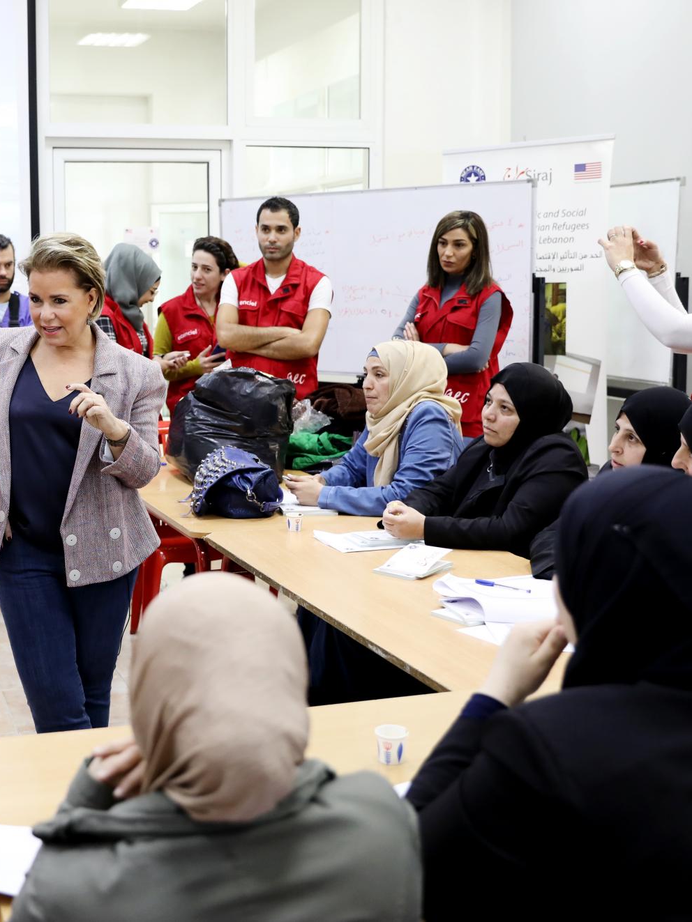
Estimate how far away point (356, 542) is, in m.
3.352
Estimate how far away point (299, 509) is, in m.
3.803
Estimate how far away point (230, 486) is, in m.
3.734
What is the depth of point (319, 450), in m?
4.660
